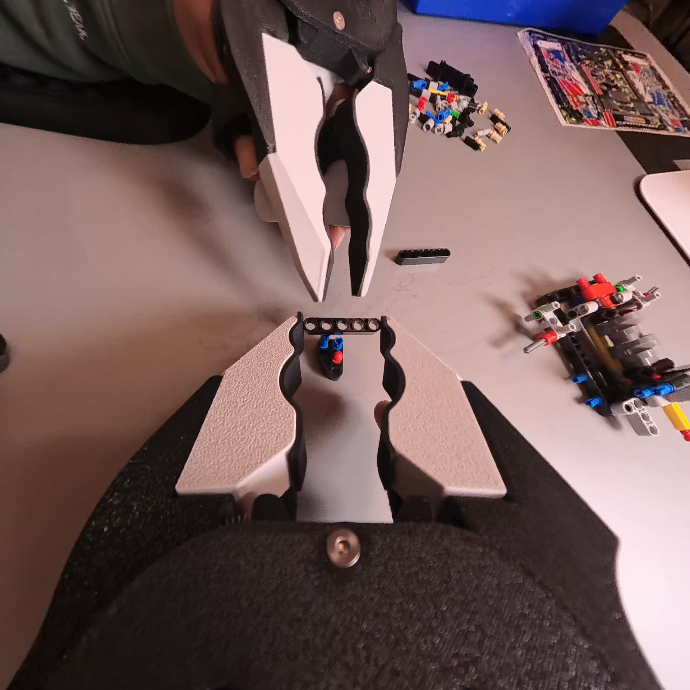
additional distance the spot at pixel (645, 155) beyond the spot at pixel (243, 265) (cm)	11.3
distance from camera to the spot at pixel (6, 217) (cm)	17.6
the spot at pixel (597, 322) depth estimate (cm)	19.6
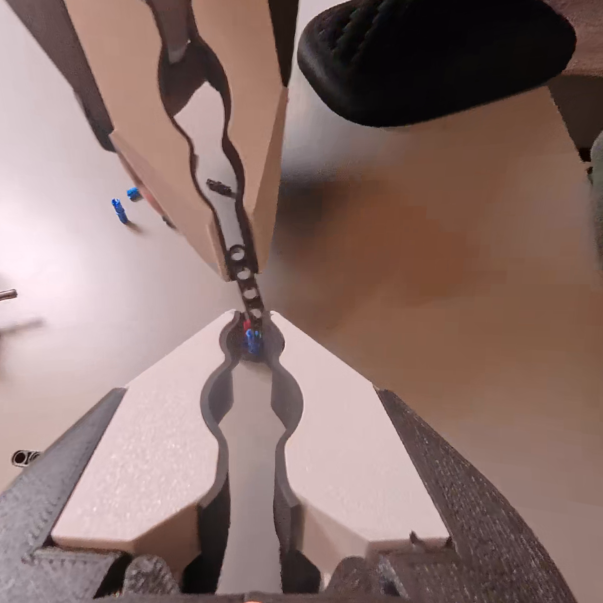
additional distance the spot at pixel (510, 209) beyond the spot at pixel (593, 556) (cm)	10.0
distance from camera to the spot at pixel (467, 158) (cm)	28.3
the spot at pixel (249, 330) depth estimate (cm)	16.2
